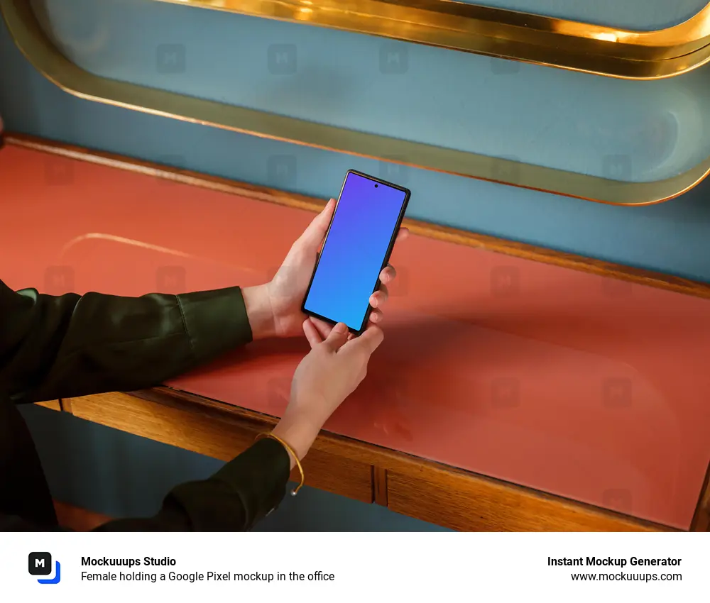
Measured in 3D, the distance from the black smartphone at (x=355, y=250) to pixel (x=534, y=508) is 0.3 metres.
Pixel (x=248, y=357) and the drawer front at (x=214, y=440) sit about 0.1 metres from each other.
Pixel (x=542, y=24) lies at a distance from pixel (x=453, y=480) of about 0.5 metres.
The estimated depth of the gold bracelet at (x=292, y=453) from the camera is 1.2 metres.
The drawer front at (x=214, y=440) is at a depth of 1.3 metres.
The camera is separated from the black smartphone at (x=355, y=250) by 1.3 metres.
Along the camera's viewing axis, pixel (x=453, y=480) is 1.2 metres out.
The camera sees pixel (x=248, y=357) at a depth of 1.4 metres.
